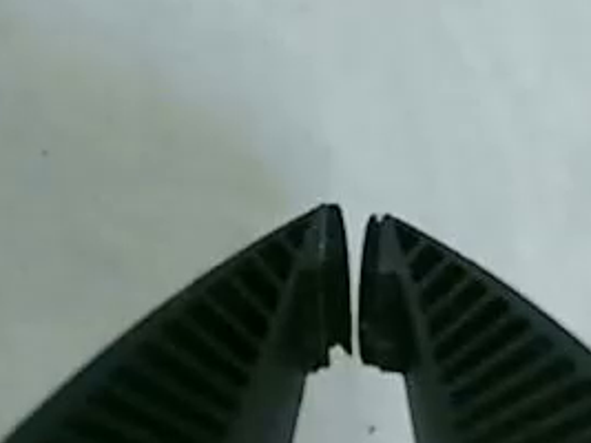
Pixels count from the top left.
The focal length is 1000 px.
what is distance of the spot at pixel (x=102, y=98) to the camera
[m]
It's about 0.146 metres away.
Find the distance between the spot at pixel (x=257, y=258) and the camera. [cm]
The depth is 12.0 centimetres.
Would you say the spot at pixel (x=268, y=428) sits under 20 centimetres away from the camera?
yes
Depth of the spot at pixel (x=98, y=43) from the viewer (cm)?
Approximately 14.4 centimetres.
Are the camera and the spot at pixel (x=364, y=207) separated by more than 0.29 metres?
no
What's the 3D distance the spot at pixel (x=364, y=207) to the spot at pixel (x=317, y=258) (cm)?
Somewhere around 3.0 centimetres.
